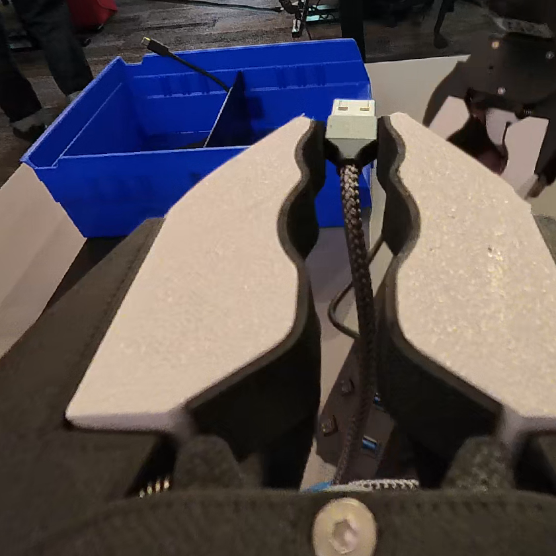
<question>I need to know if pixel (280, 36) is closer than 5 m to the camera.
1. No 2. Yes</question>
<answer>2. Yes</answer>
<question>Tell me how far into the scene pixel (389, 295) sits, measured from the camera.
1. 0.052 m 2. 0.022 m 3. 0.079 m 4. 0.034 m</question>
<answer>3. 0.079 m</answer>
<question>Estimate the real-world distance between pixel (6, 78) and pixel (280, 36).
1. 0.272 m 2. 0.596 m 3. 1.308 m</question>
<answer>3. 1.308 m</answer>
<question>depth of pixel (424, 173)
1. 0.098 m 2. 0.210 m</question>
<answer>1. 0.098 m</answer>
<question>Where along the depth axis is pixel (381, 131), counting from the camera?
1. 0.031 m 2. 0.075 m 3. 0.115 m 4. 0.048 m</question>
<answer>3. 0.115 m</answer>
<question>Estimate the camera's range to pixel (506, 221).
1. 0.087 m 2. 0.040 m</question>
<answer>1. 0.087 m</answer>
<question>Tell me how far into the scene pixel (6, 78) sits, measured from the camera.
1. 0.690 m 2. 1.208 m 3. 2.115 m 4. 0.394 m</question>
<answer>3. 2.115 m</answer>
